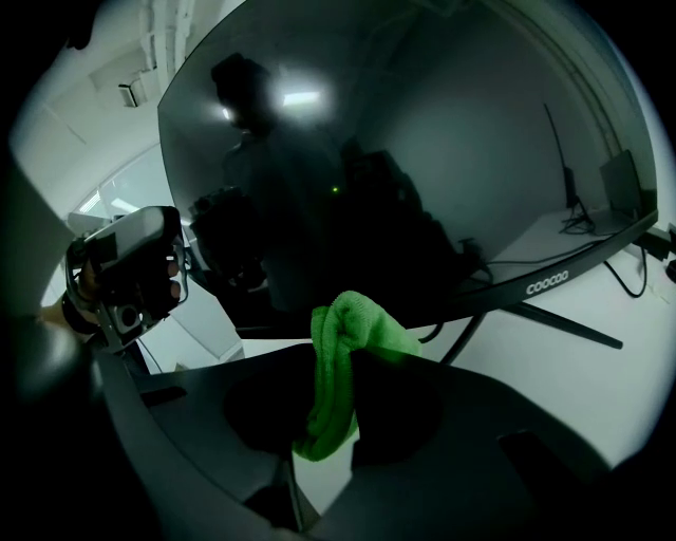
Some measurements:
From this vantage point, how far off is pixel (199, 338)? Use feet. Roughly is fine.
4 ft.

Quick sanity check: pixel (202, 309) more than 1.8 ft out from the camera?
Yes.

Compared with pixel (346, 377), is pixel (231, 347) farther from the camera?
Yes.

